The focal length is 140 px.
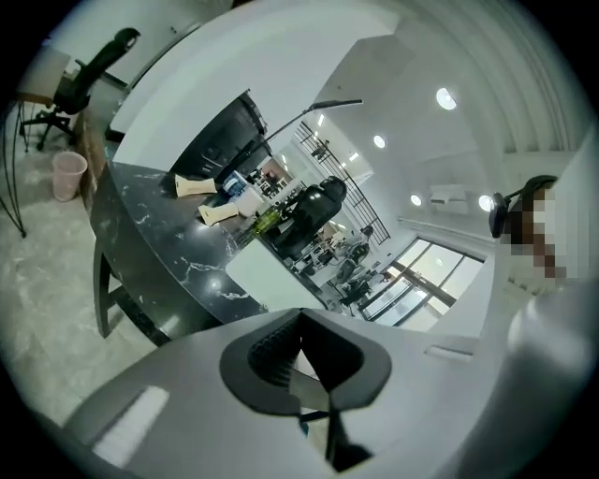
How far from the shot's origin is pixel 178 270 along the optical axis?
0.15 meters

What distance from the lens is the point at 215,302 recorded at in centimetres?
17.3

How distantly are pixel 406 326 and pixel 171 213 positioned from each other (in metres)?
5.47

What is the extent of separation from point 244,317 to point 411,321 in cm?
535.2

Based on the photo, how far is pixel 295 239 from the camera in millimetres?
1160

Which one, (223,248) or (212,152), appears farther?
(212,152)

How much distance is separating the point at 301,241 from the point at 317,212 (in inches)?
10.35

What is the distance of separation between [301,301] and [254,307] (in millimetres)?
364

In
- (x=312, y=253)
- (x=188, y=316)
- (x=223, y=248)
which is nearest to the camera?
(x=188, y=316)

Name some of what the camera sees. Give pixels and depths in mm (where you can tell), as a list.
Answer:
- basin (270, 281): 526 mm
- thin dark bent rod (324, 104)

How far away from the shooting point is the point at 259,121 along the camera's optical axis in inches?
36.22

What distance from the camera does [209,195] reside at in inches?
14.74

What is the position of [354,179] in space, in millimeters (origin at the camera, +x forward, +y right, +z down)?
(5730, 2445, -2683)

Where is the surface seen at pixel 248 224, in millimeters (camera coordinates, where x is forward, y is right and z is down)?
(522, -193, -60)

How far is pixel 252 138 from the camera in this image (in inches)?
43.75

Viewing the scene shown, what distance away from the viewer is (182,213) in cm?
22.7

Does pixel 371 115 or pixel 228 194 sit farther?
pixel 371 115

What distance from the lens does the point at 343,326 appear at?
7.5cm
